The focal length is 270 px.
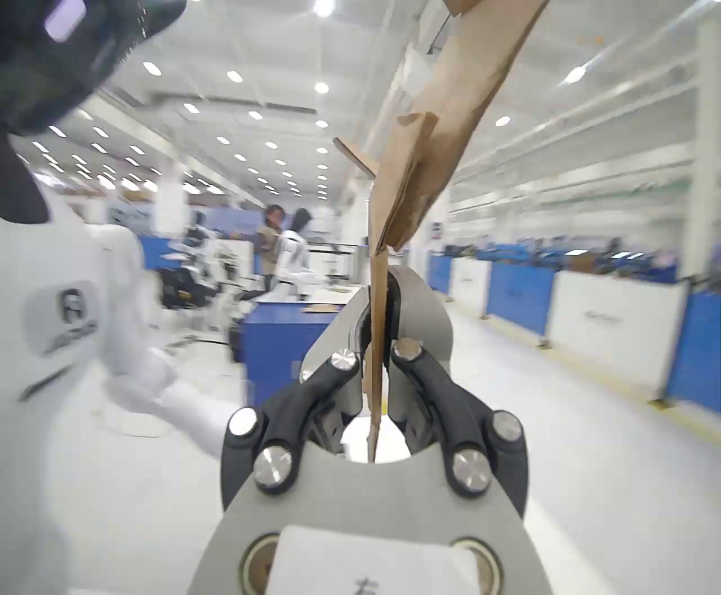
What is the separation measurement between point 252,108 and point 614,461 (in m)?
6.04

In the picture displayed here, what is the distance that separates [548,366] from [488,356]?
0.75 metres

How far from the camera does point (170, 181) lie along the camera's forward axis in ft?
16.69

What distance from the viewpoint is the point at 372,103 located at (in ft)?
14.61

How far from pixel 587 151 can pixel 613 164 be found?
45.6 cm

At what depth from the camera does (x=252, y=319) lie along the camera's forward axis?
4.993ft

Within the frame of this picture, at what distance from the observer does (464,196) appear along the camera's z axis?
662.1 centimetres

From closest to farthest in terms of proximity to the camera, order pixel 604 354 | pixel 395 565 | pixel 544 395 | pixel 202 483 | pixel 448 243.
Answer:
pixel 395 565
pixel 202 483
pixel 544 395
pixel 604 354
pixel 448 243

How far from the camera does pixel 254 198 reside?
6602 millimetres

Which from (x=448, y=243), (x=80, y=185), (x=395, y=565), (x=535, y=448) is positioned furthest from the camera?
(x=448, y=243)

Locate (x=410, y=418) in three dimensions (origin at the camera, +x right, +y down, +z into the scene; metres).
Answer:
(0.014, 0.042, 0.086)

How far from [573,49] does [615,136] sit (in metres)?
1.90

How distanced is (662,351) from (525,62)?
358.9cm

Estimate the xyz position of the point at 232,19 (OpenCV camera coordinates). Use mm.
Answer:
(-1533, -2987, 2791)

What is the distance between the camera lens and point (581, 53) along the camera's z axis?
288.3 centimetres

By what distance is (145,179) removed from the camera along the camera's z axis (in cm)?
502.4

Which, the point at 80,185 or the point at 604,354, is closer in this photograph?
the point at 604,354

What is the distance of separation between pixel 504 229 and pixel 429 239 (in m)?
1.63

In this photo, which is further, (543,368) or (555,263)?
(555,263)

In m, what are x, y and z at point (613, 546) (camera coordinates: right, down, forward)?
(1.176, 1.256, 1.154)

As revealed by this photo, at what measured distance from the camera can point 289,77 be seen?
12.285 ft

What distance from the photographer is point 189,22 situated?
2743 mm
